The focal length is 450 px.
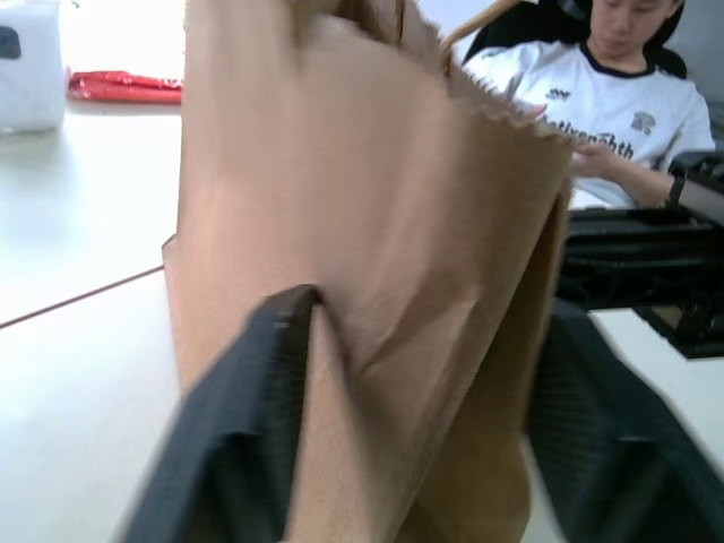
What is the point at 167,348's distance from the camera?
0.206m

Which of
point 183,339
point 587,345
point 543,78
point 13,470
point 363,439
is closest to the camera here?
point 587,345

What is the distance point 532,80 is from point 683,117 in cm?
31.0

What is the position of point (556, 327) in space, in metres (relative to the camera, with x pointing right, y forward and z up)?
(0.030, 0.069, -0.008)

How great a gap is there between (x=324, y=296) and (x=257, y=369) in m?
0.033

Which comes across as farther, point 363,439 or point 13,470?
point 13,470

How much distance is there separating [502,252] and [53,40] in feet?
1.166

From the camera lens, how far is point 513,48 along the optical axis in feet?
3.257

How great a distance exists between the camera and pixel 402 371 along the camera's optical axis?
78mm

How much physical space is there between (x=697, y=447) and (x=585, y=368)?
1.9 cm

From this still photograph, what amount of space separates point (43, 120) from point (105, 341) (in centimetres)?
21.2

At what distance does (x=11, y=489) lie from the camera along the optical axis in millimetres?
144

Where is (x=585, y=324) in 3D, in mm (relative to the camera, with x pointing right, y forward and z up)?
(34, 69, -8)

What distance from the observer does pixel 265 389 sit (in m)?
0.063

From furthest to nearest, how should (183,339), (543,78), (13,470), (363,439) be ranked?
(543,78)
(183,339)
(13,470)
(363,439)

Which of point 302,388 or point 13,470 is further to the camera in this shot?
point 13,470

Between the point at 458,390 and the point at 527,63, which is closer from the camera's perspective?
the point at 458,390

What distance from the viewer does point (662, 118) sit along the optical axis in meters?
0.898

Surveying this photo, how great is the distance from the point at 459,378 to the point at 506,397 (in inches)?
0.45

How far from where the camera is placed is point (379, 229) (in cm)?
8.0

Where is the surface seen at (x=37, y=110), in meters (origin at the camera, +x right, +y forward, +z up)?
(-0.227, 0.306, 0.113)

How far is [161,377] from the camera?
0.627 ft

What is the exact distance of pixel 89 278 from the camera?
22.8 centimetres
